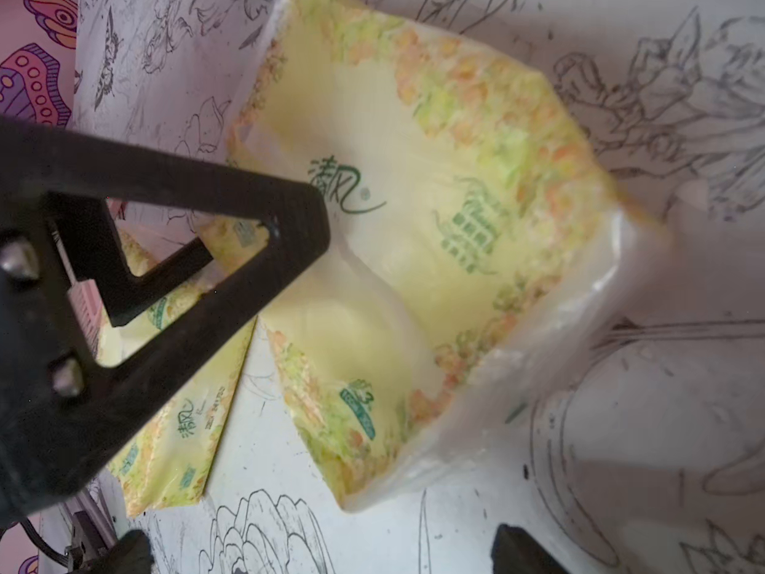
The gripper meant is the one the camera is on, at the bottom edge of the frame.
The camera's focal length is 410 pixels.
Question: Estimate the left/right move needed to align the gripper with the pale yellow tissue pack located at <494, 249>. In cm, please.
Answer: 3.7cm to the right

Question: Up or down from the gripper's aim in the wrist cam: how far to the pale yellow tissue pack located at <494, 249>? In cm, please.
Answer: 6.0cm up

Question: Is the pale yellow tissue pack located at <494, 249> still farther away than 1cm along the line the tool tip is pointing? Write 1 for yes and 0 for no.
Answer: 1

